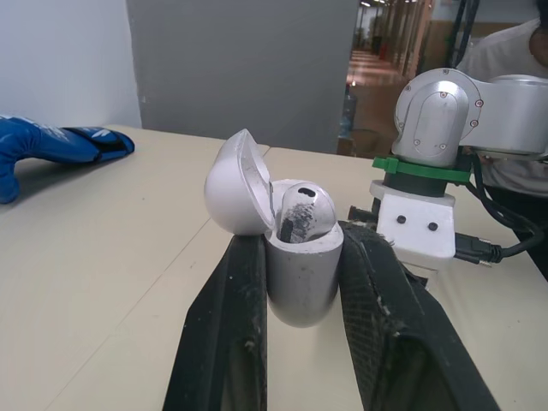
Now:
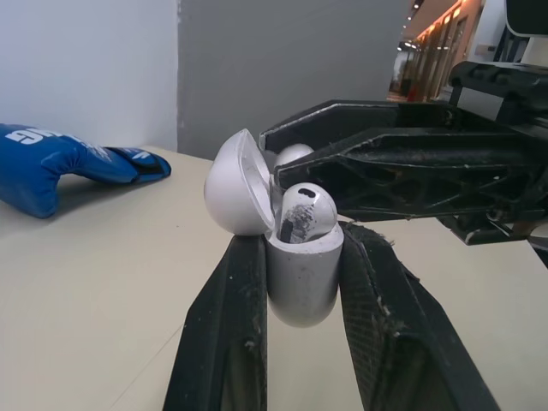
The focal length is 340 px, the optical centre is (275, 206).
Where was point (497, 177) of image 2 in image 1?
moved
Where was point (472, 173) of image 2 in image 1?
moved
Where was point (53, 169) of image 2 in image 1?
[6, 152]
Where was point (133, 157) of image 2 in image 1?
[92, 136]
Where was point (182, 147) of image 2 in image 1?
[147, 123]
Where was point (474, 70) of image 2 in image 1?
moved
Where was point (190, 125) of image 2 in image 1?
[152, 99]
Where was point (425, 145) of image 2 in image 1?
moved
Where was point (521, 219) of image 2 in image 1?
moved
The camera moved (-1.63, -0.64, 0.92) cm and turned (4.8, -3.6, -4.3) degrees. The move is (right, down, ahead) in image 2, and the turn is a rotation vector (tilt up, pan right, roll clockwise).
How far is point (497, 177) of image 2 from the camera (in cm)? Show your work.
Match in image 1: it moved, so can't triangulate
Estimated depth ≈ 9.4 cm
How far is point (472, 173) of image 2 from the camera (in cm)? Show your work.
Match in image 1: it moved, so can't triangulate
Estimated depth ≈ 9.1 cm
